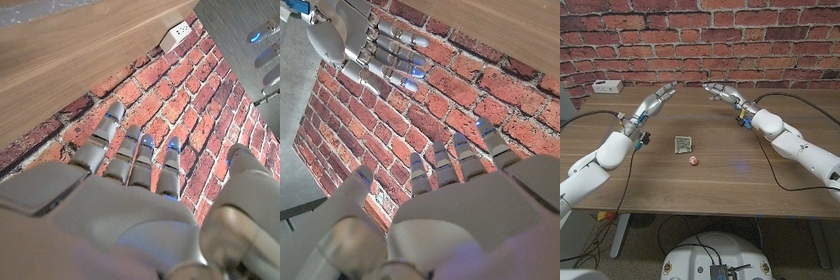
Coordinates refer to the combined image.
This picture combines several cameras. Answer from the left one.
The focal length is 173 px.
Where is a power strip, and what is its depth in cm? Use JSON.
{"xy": [176, 35], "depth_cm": 61.5}
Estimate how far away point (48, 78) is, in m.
0.268
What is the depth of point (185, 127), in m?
0.603
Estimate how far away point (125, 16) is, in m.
0.308
